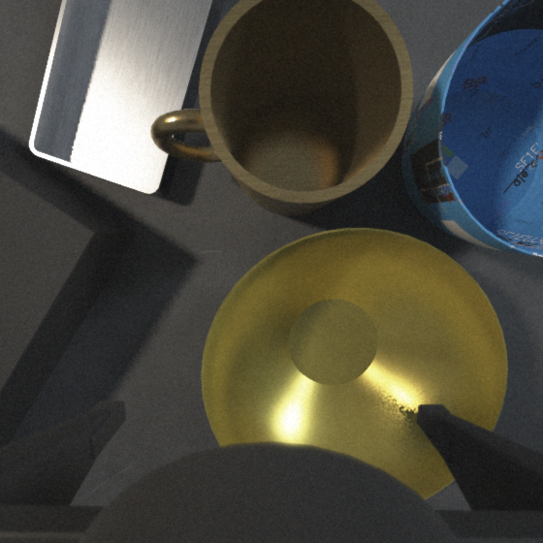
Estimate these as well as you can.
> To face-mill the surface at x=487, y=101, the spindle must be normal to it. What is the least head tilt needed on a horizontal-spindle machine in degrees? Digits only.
90
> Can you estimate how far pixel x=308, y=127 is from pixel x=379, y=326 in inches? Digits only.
6.3
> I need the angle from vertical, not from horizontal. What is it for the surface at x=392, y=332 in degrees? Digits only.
57
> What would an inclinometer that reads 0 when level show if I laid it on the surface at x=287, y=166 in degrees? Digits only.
0
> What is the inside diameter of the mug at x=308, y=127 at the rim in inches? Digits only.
3.1
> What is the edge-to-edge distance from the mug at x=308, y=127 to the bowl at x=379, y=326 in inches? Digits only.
0.5
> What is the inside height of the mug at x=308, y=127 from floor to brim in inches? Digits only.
4.1
